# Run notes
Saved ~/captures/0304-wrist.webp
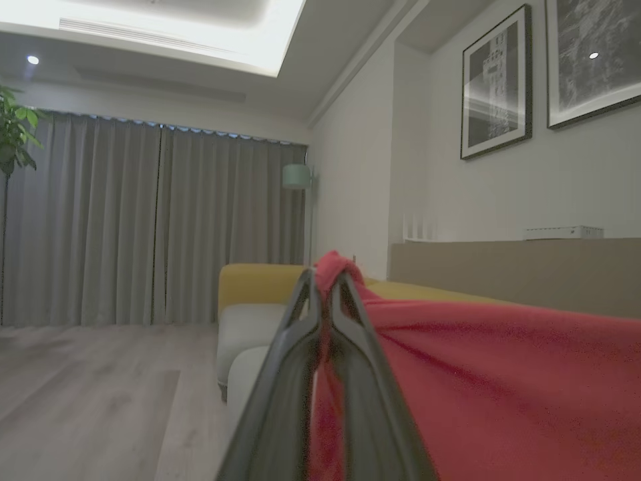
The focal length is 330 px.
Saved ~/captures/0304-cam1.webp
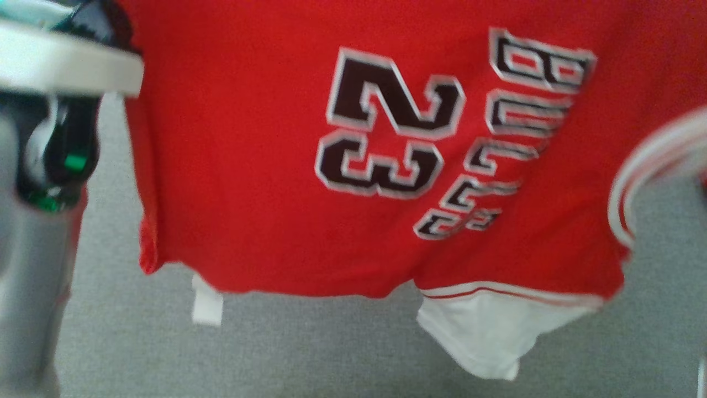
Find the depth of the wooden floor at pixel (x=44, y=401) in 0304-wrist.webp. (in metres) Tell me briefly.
Close to 1.56 m.
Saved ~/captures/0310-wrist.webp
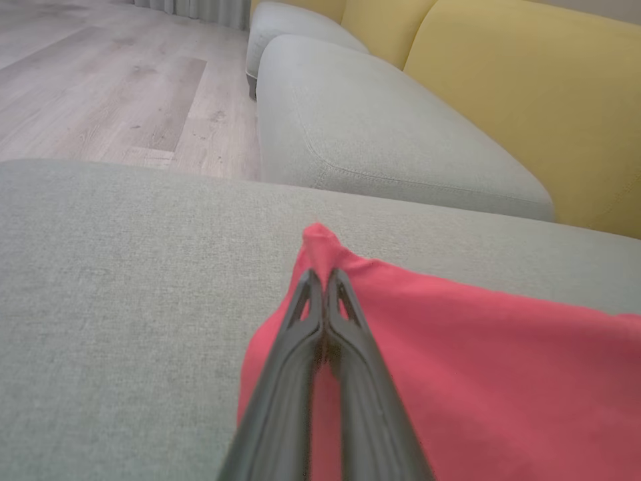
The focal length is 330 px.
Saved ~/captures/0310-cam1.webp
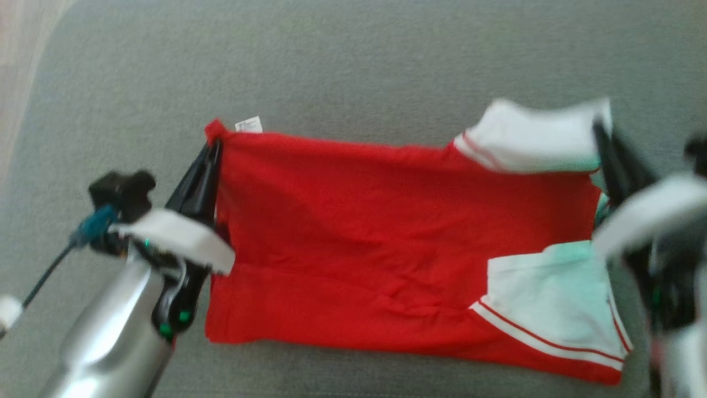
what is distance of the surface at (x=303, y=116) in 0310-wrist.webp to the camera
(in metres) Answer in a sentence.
Its depth is about 0.65 m.
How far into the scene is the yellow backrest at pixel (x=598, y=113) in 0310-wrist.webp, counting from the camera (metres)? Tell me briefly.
Looks like 0.65 m.
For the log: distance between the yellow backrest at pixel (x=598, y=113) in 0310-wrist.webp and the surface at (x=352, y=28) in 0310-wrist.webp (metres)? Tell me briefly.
About 1.86 m.
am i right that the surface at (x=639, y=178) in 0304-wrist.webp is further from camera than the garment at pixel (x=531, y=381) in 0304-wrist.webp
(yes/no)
Yes
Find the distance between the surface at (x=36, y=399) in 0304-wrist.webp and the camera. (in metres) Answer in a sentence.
That's 1.57 m.
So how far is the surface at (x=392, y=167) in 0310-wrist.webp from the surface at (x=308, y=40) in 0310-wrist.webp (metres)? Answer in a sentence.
The distance is about 0.90 m.
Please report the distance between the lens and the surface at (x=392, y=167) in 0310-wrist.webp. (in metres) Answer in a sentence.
I'd estimate 0.55 m.
